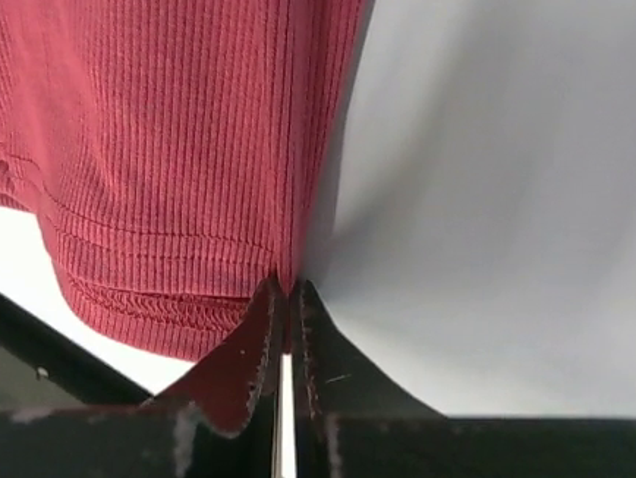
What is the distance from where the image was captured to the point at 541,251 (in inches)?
4.62

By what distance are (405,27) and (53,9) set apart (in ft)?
0.287

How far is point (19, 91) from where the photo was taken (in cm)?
16.2

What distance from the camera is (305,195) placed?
0.131m

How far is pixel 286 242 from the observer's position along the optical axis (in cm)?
13.6

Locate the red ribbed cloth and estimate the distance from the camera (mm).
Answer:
[151,103], 133 mm

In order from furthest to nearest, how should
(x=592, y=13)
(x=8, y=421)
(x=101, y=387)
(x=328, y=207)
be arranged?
(x=101, y=387) → (x=328, y=207) → (x=592, y=13) → (x=8, y=421)

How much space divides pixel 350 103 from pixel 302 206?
0.026 m

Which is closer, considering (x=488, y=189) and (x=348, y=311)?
(x=488, y=189)

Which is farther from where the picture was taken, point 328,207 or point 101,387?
point 101,387

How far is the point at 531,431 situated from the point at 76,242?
5.87 inches

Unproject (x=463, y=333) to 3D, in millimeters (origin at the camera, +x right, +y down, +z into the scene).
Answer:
(34, 22, 134)

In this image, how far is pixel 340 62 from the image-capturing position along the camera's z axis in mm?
116

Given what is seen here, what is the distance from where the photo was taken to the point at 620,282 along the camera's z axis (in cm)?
11.3

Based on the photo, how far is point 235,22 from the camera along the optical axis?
4.74 inches

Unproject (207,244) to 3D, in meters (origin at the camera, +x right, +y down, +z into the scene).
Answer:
(-0.028, 0.001, 0.144)

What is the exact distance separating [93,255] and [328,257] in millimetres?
66

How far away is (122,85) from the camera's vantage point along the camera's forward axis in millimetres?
133
